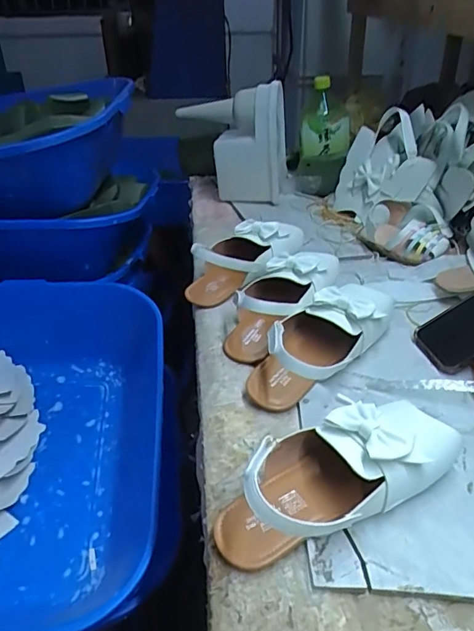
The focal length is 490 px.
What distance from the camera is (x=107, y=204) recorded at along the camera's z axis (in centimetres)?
94.8

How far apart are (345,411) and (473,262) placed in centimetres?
34.8

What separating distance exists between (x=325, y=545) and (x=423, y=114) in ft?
2.117

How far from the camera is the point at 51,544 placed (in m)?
0.746

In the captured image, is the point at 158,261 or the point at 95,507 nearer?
the point at 95,507

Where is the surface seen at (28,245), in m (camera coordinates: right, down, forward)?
(-0.387, -0.131, 0.911)

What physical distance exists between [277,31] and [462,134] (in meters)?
0.848

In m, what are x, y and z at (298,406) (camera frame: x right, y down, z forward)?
(0.061, 0.091, 0.491)

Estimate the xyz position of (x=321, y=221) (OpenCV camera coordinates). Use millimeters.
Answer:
(142, -158, 826)

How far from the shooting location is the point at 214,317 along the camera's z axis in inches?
24.33

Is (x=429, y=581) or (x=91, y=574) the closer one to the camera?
(x=429, y=581)

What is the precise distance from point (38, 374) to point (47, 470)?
19.8 centimetres

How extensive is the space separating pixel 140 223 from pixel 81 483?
0.494m

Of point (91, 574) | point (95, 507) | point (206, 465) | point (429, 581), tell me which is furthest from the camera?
point (95, 507)

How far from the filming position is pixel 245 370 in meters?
0.534

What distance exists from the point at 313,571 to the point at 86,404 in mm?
665

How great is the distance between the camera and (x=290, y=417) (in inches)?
19.04

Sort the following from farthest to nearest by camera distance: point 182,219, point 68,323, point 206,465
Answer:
point 182,219
point 68,323
point 206,465

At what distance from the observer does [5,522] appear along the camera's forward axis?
75.9cm

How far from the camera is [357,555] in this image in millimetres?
363

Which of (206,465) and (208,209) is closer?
(206,465)

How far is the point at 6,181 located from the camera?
821 mm

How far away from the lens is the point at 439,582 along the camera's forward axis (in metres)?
0.348
